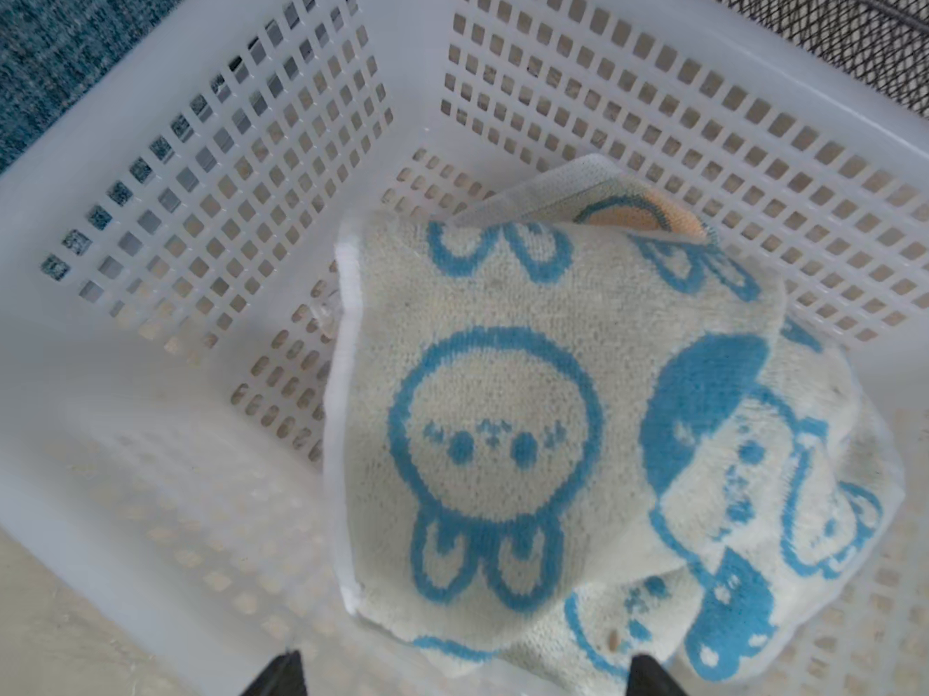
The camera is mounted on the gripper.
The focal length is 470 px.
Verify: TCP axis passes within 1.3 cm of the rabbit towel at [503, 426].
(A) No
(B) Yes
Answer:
A
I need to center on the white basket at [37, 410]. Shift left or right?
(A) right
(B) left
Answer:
B
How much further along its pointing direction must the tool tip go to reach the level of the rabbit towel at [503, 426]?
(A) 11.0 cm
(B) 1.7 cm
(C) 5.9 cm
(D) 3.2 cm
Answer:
D
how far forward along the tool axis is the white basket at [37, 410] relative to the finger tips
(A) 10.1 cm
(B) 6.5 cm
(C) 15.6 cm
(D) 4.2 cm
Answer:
B
